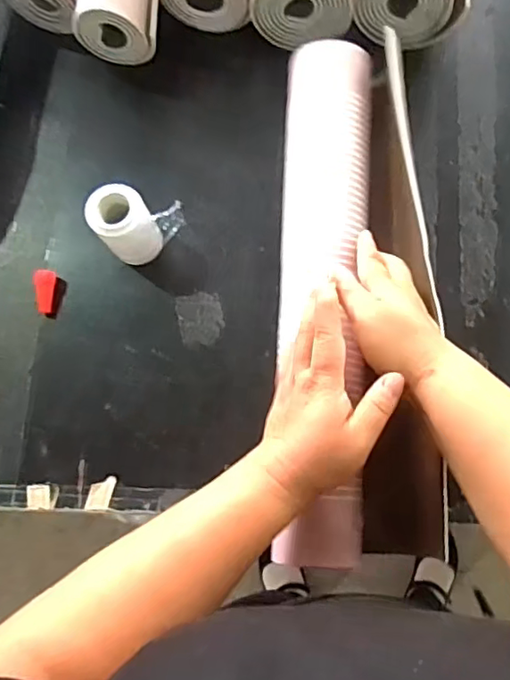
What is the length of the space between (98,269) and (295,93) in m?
0.266

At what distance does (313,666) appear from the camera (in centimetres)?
23.3

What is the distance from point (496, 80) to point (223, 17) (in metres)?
0.307

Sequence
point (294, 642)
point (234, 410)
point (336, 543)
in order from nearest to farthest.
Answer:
point (294, 642) → point (336, 543) → point (234, 410)

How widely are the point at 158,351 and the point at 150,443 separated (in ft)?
0.297

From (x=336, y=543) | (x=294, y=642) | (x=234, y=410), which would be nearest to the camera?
(x=294, y=642)

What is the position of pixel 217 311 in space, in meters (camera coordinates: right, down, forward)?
(-0.033, -0.025, 0.571)

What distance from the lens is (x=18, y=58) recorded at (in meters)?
0.670

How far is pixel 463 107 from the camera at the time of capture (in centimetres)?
60.4

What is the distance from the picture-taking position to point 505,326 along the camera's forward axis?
0.533 meters

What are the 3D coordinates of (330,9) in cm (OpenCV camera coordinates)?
(8.4, -34.4, 60.8)

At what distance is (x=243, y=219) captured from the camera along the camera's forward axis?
601 mm

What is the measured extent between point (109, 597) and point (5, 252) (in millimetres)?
416

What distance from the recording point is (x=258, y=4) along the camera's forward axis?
1.986ft

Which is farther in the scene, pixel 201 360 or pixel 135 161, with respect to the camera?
pixel 135 161

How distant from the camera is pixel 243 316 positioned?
0.564 meters

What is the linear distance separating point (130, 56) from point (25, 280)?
26.9 cm

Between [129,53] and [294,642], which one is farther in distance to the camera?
[129,53]

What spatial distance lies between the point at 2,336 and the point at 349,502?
0.378 m

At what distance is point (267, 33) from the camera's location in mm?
637

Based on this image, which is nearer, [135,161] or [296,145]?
[296,145]

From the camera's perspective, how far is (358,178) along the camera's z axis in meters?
0.531

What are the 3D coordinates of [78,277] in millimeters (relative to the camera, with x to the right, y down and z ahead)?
(-175, -60, 609)
